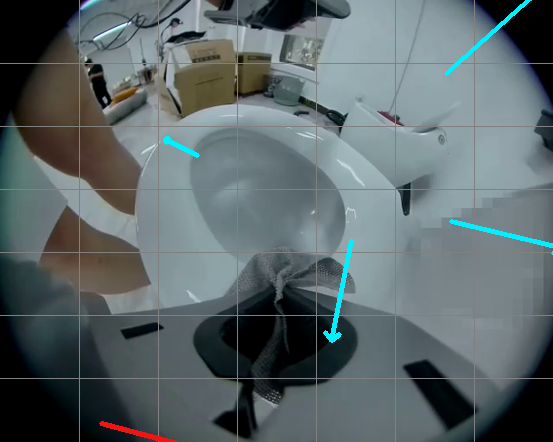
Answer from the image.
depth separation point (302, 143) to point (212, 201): 7.1 centimeters
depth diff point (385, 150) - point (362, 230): 41.6 centimeters
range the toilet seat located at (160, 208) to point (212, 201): 17.1 centimeters
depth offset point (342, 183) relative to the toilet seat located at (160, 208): 7.4 centimeters
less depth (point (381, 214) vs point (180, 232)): Point (180, 232)
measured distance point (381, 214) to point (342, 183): 8.6 centimeters
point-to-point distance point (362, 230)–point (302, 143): 19.8 centimeters
